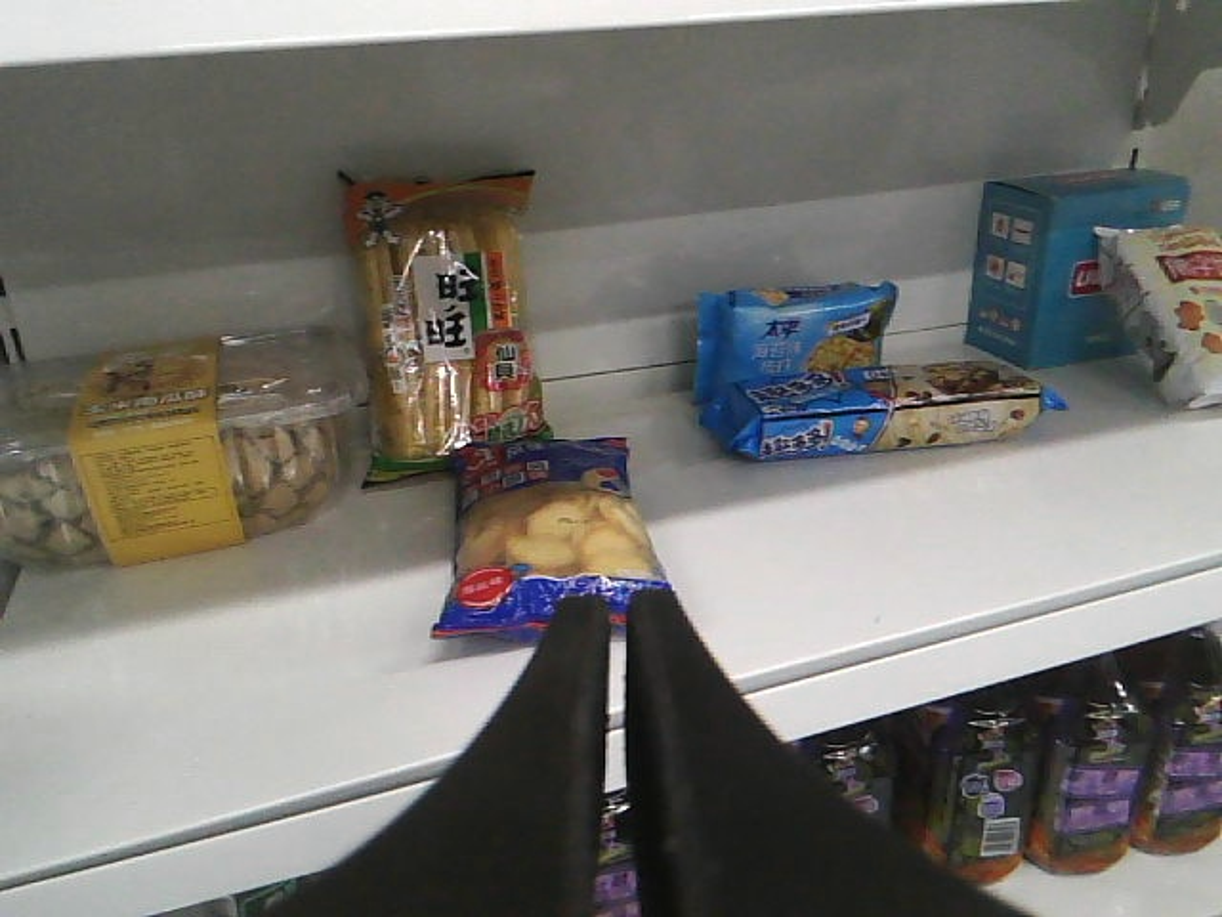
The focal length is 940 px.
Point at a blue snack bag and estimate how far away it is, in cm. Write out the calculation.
Pixel: (795, 329)
Edge pixels: (698, 348), (880, 335)
Apparent size = sqrt((880 - 698)**2 + (348 - 335)**2) = 182 px
Physical size ~ 14.1 cm
Depth = focal length * physical size / apparent size = 940 * 14.1 / 182 = 72.8 cm
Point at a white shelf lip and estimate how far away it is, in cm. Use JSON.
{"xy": [73, 29], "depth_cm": 26.2}
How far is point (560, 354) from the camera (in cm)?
74.1
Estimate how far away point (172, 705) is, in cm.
43.6
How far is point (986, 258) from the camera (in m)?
0.815
